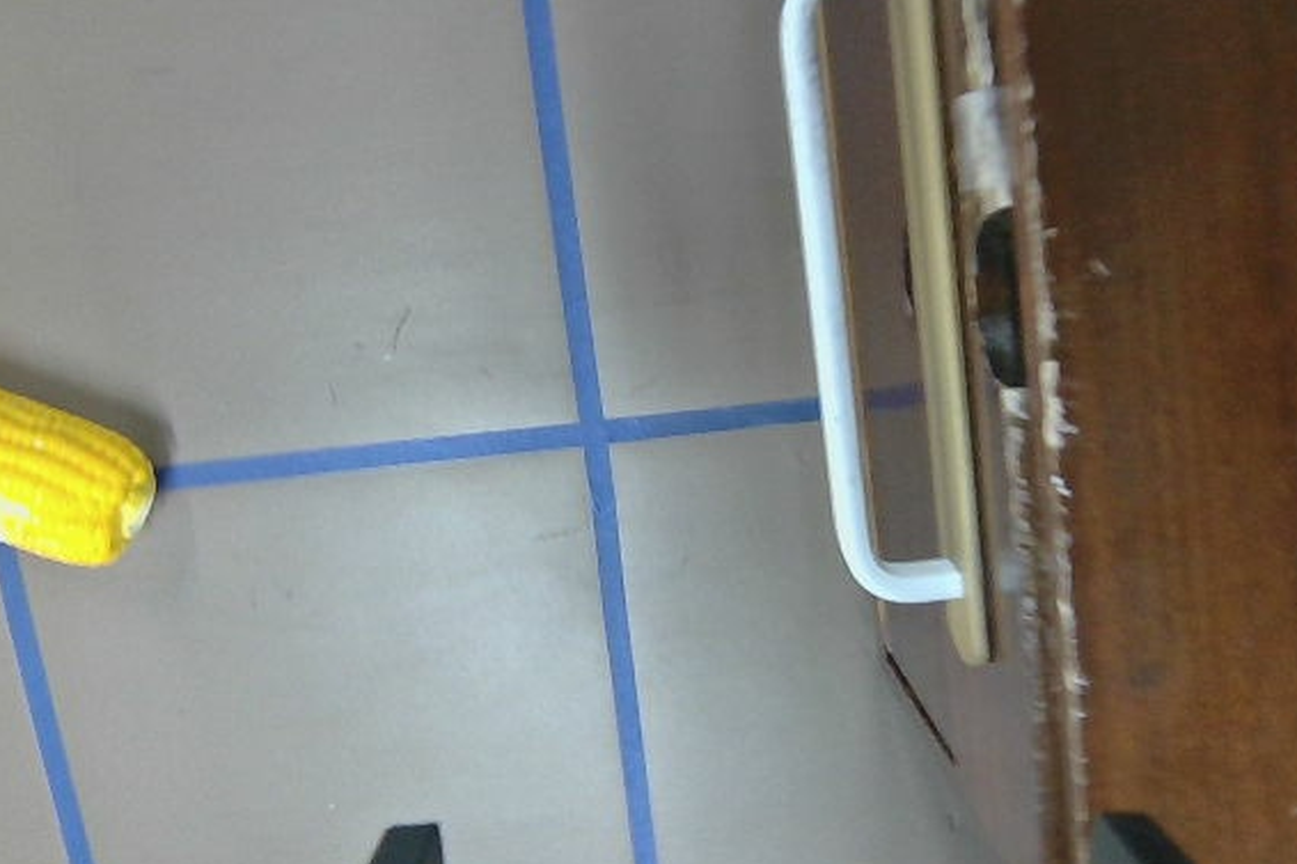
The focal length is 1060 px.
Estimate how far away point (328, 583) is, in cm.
44.3
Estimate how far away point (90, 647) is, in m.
0.445
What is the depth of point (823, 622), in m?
0.457
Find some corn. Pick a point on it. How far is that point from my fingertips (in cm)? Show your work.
Where the fingertips would meet: at (760, 841), depth: about 16.0 cm
Corn: at (42, 480), depth: about 38.1 cm
Ahead = object depth - fingertip depth = 38.1 - 16.0 = 22.1 cm
Right of the fingertips: about -24.0 cm
Down from the fingertips: about -5.0 cm
Straight-line distance = sqrt(ahead^2 + right^2 + down^2) = sqrt(22.1^2 + (-24.0)^2 + (-5.0)^2) = 33.0 cm
